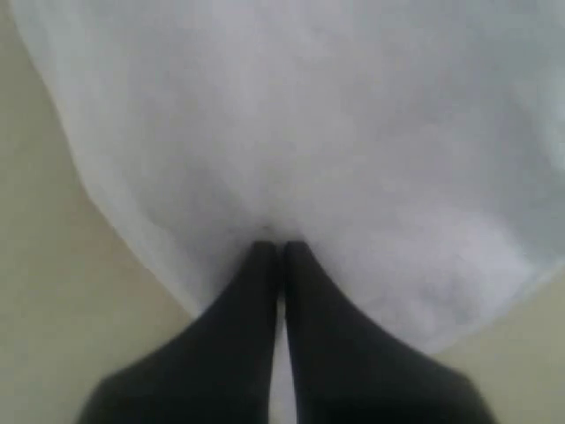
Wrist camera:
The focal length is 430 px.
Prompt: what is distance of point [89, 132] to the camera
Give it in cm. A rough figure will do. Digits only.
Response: 11

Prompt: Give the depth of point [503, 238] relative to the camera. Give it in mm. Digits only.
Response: 123

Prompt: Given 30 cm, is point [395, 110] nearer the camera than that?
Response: yes

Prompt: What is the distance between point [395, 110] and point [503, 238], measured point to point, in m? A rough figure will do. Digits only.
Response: 0.05

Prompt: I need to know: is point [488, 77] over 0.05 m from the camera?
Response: yes

